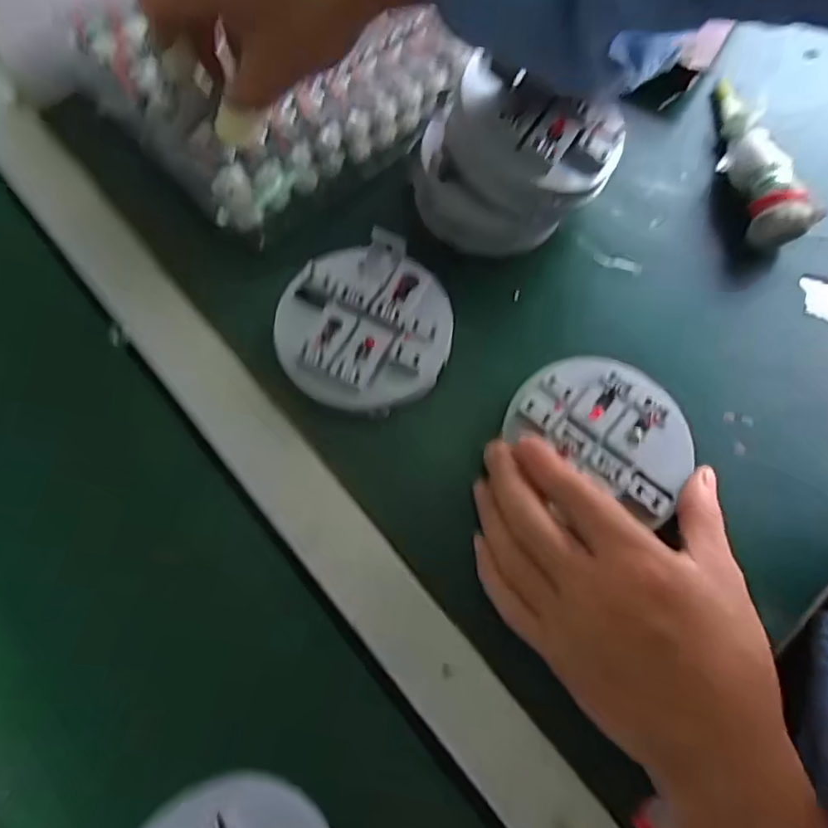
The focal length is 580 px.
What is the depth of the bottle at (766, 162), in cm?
39.1
